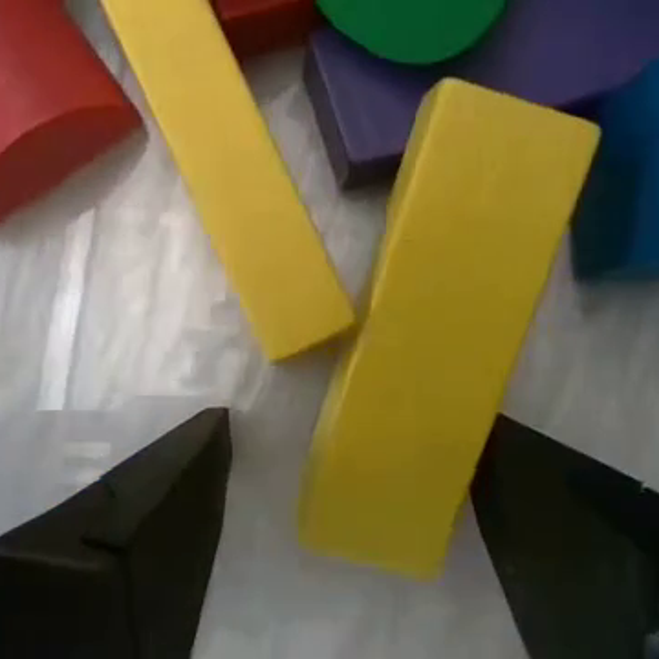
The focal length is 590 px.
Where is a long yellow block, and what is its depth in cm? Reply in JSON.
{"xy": [498, 154], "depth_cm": 8.0}
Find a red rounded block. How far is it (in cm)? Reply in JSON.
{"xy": [2, 99], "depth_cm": 9.2}
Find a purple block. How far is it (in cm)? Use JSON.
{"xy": [564, 48], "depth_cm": 9.8}
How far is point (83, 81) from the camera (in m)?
0.10
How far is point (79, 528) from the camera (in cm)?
6.5
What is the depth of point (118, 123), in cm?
10.7
